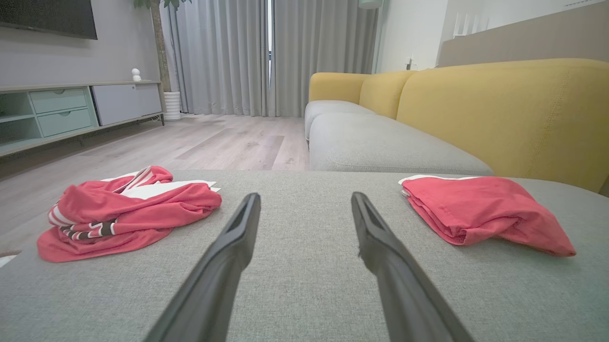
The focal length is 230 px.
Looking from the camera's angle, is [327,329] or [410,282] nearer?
[410,282]

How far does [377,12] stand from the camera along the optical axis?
128.98 inches

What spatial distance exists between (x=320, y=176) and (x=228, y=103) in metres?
3.703

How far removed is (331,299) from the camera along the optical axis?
216 mm

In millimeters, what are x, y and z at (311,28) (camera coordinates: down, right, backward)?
(-2230, 95, -3344)

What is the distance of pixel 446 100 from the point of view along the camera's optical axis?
1.089 metres

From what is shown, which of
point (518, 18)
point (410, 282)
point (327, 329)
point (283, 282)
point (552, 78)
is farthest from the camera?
point (518, 18)

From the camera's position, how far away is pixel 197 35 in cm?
336.3

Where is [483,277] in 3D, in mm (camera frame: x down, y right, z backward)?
(103, 189, -240)

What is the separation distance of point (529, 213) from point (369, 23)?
12.893 ft

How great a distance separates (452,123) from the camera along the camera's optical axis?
3.374ft

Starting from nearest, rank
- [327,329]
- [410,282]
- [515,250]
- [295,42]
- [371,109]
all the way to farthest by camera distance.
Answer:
1. [410,282]
2. [327,329]
3. [515,250]
4. [371,109]
5. [295,42]

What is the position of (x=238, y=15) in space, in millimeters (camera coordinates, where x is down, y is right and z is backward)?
(-2375, -956, -3271)

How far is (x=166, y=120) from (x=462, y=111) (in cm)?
326.7

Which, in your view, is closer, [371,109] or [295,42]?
[371,109]

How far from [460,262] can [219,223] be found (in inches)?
11.66

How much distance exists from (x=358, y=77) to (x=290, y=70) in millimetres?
1276

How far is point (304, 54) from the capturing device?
347.8 cm

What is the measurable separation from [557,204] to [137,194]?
693 millimetres

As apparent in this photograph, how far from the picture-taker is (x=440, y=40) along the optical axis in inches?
66.81

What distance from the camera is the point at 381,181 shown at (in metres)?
0.459

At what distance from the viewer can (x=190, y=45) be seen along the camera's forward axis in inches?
134.22

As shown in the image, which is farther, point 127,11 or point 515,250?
point 127,11
